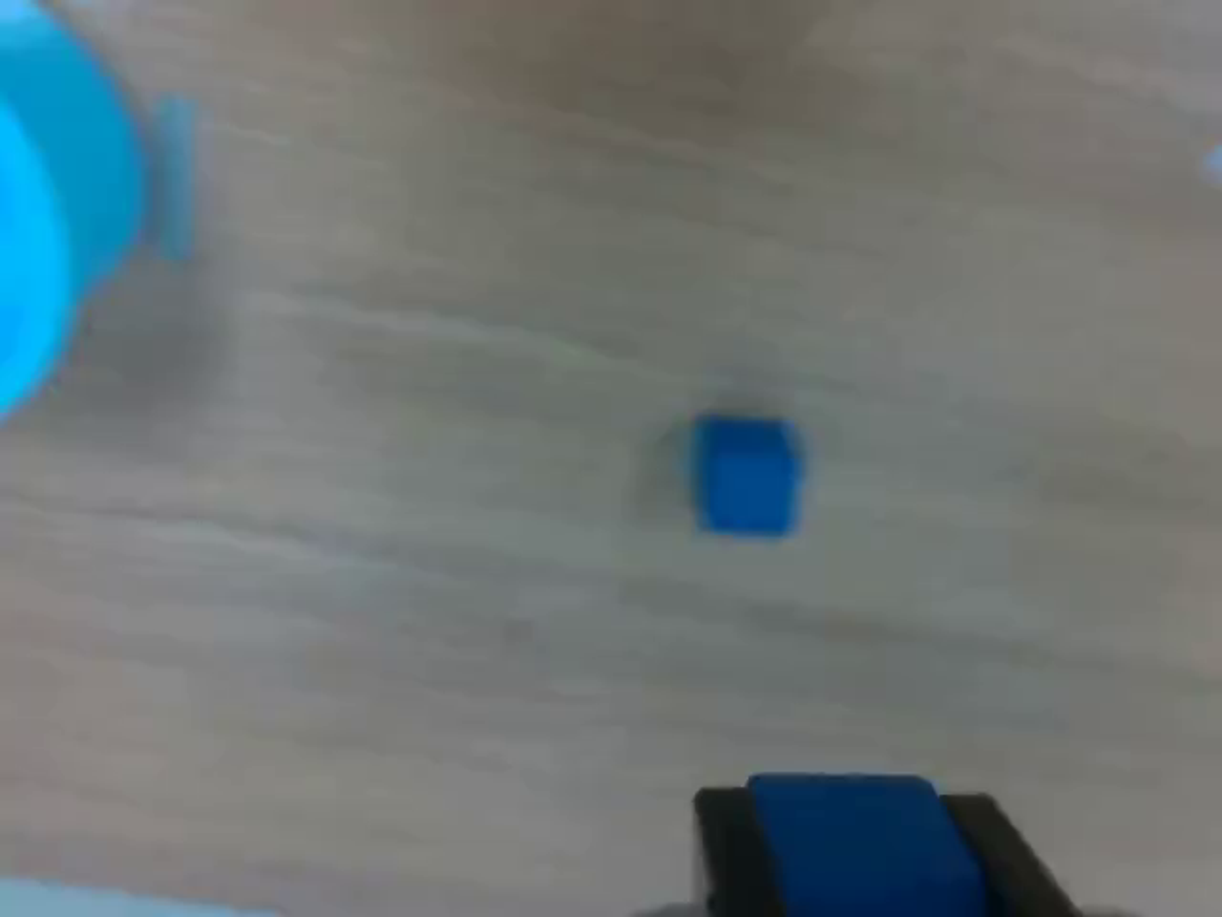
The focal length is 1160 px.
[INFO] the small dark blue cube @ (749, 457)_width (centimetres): 3.0
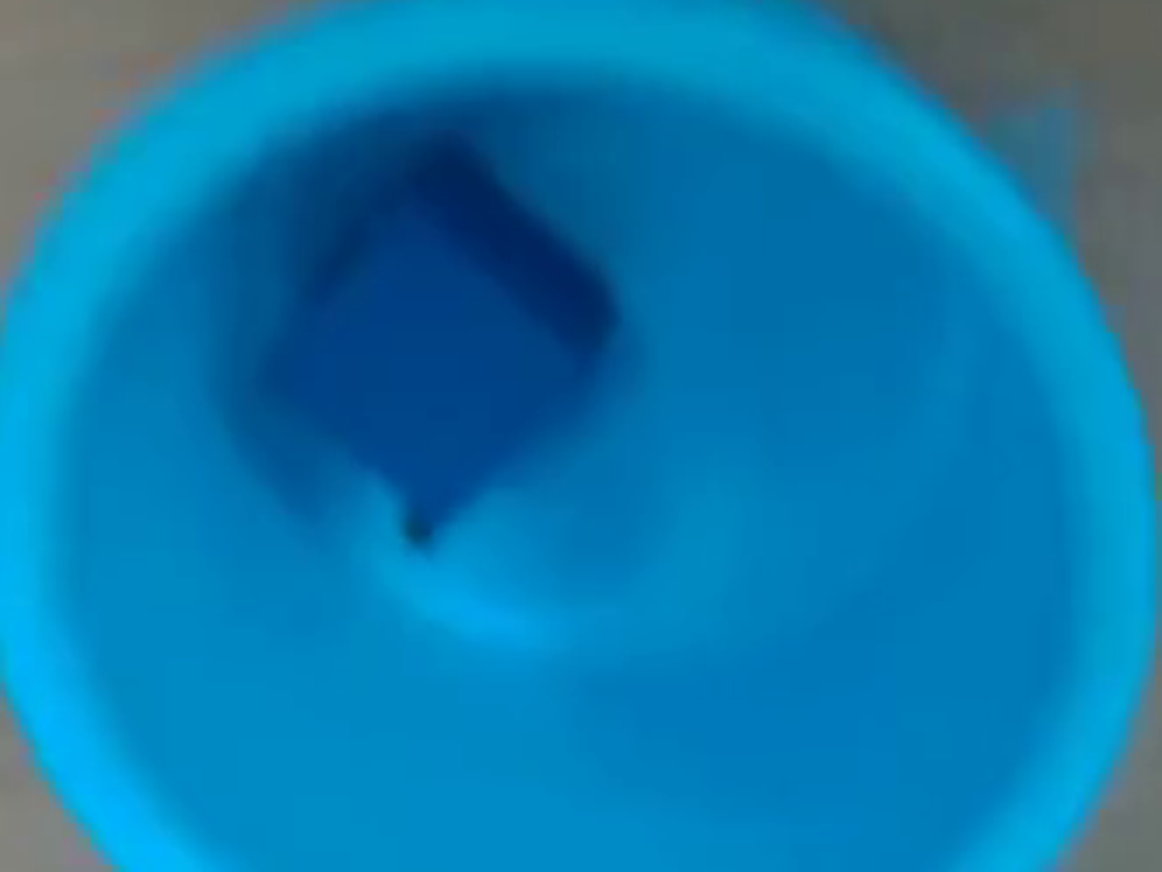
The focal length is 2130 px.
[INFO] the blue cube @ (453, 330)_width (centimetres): 3.3
